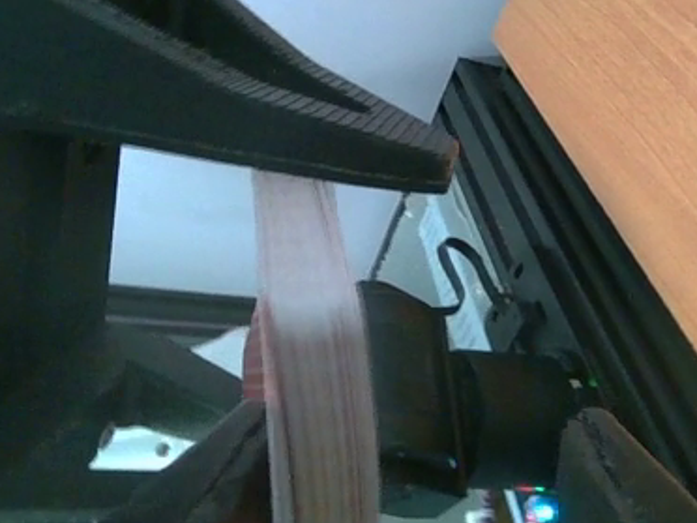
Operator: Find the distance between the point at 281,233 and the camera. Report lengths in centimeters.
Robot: 9.5 cm or so.
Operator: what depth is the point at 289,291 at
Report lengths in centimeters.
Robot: Looks like 8.8 cm.
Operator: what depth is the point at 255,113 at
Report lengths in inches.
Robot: The camera is 3.7 in from the point at 255,113.
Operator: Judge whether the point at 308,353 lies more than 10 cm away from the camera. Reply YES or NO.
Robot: NO.
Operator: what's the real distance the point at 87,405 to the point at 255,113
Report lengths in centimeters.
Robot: Around 7.8 cm.
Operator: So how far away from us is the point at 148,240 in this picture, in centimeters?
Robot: Somewhere near 64.9 cm.
